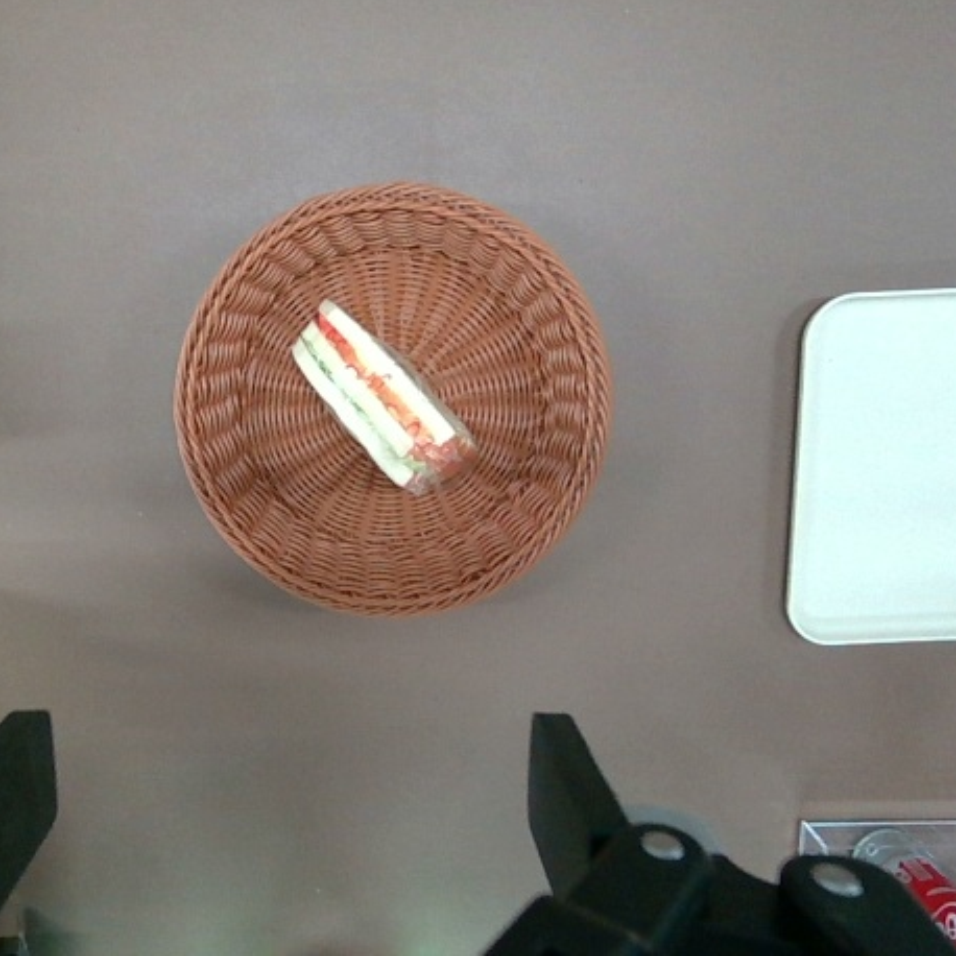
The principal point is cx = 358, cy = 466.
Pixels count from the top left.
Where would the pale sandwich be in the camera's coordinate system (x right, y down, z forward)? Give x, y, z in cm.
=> (1.5, -4.2, 49.4)
